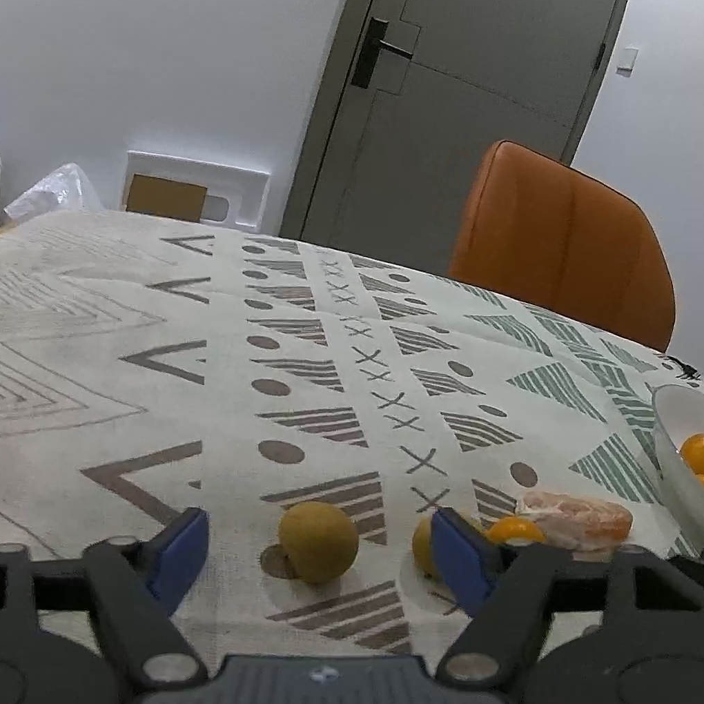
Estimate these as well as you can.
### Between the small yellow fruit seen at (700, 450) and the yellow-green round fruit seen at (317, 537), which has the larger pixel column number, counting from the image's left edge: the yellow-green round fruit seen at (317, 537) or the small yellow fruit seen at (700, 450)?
The small yellow fruit.

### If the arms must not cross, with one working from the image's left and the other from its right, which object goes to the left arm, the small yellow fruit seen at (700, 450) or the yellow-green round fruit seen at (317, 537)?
The yellow-green round fruit.

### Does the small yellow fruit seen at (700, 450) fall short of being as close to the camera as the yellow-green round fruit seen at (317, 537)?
Yes.

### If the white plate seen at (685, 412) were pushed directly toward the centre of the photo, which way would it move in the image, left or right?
Left.

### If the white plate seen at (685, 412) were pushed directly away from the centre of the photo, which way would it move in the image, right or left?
Right.

